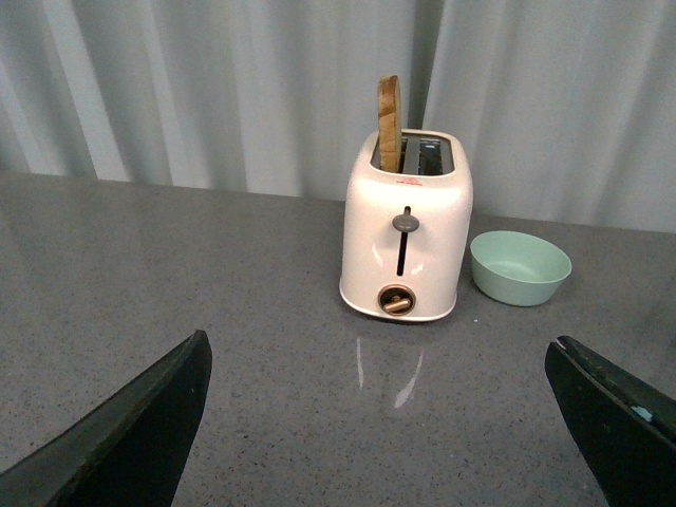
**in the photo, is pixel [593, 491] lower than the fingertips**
Yes.

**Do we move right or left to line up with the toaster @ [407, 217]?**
Right.

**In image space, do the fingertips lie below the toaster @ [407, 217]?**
Yes.

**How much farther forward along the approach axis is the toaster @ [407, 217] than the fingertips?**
26.5 centimetres.

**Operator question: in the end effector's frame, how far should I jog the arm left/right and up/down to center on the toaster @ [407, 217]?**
Right: 5.3 centimetres, then down: 8.5 centimetres.

